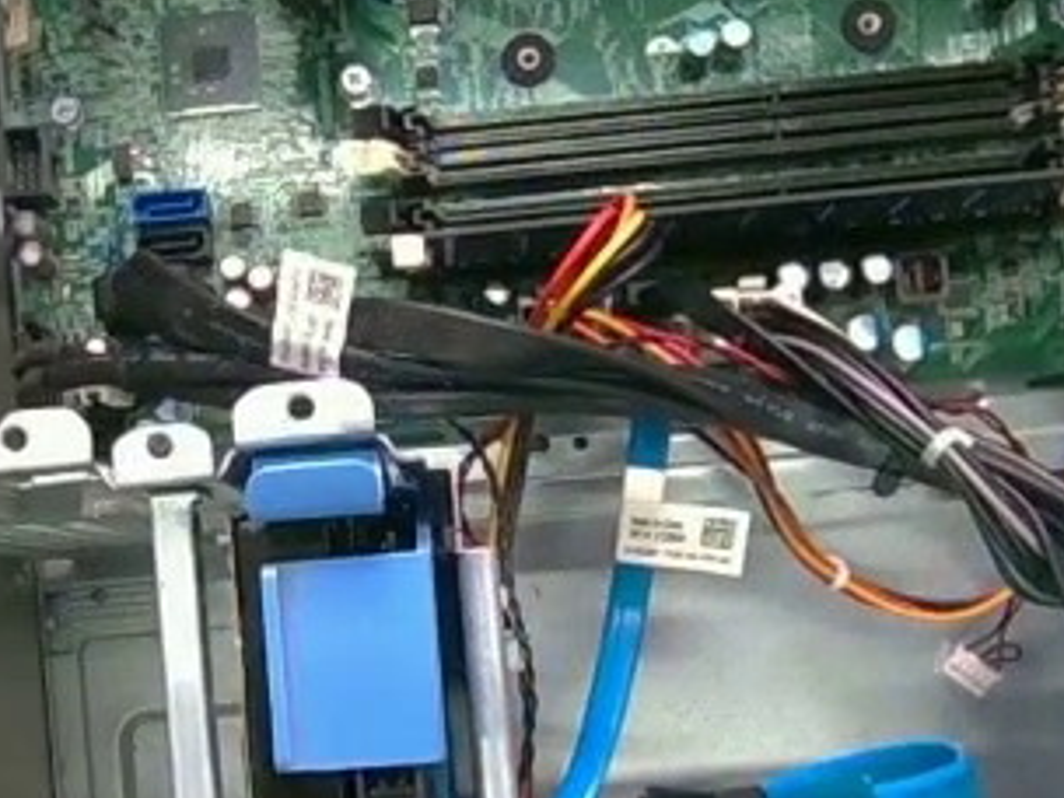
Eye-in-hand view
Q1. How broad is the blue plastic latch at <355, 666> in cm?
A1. 2.1

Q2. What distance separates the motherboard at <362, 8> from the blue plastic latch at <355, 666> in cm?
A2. 19.9

